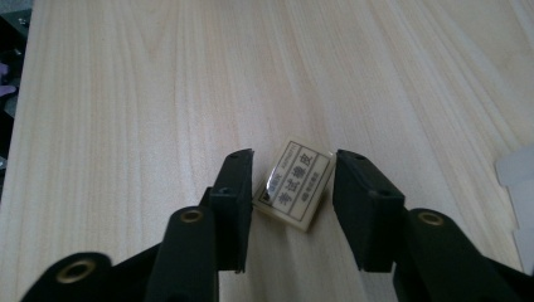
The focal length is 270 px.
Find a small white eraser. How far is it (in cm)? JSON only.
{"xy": [287, 194], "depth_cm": 10.2}
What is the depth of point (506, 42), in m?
0.140
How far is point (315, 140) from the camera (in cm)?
12.4
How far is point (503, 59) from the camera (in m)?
0.136
